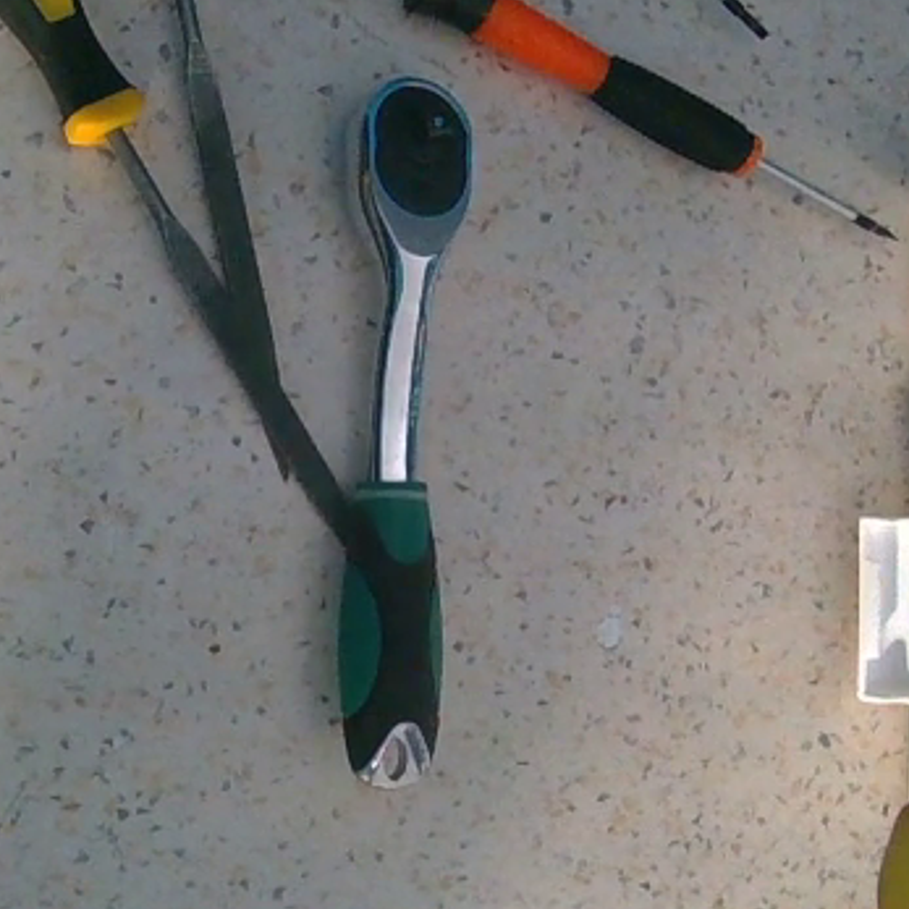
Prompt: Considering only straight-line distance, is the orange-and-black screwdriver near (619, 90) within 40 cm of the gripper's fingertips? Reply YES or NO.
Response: YES.

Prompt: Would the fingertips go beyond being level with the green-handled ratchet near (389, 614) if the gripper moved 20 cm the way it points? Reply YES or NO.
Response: YES.

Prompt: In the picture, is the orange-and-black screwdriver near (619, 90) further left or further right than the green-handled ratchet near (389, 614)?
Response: Right.

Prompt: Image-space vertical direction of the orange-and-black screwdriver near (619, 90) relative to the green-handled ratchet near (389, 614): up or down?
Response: Up.

